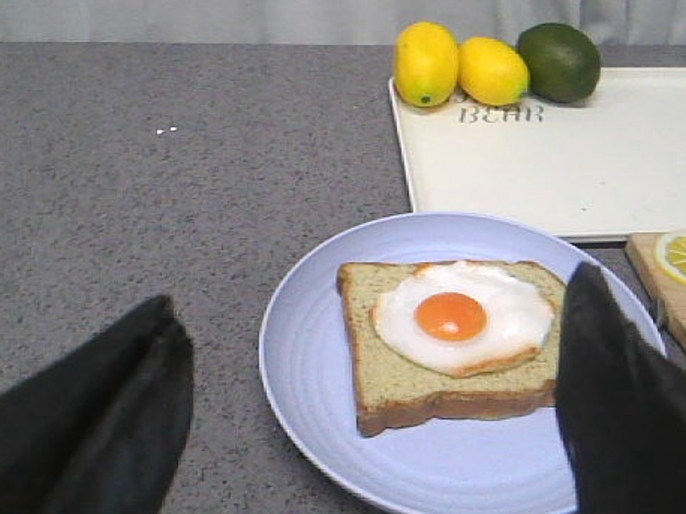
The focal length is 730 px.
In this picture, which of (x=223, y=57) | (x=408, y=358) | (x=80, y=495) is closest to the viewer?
(x=80, y=495)

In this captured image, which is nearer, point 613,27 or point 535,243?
point 535,243

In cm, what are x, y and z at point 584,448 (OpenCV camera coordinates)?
(3.4, 2.6, 10.3)

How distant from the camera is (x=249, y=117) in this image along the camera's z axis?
26.07 inches

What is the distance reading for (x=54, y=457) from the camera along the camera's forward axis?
0.078 meters

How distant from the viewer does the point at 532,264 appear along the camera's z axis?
470mm

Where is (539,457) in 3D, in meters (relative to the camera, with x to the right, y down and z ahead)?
(0.103, 0.104, 0.389)

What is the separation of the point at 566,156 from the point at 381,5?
0.913ft

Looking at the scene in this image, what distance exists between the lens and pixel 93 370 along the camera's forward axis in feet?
0.290

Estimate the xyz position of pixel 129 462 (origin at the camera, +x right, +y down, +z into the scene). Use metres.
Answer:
(-0.025, 0.024, 0.092)

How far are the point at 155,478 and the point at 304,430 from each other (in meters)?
0.290

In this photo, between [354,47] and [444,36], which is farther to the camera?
[354,47]

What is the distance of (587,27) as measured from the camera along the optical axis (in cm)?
78.4

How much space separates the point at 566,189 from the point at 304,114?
24.5 cm

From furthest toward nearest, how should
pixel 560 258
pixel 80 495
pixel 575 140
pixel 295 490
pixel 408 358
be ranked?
pixel 575 140, pixel 560 258, pixel 408 358, pixel 295 490, pixel 80 495

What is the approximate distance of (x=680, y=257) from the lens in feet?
1.582

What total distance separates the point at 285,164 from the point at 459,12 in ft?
0.992

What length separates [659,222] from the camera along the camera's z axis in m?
0.541

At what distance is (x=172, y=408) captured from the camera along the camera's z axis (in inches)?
4.11

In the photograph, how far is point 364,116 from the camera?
66.6 centimetres

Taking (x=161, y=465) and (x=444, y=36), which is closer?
(x=161, y=465)

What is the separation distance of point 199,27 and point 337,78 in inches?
6.46

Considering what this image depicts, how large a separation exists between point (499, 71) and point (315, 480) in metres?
0.412
